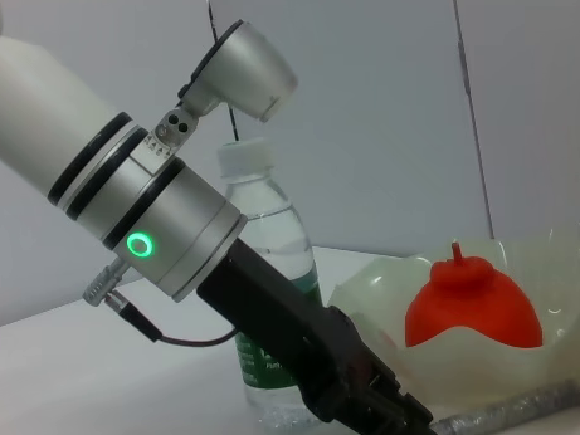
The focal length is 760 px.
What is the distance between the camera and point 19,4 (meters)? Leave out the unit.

0.856

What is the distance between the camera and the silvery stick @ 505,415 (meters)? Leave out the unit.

0.430

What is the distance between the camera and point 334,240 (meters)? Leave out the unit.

0.909

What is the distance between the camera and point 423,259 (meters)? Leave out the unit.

0.586

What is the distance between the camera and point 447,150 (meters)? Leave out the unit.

0.723

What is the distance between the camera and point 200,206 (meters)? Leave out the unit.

0.366

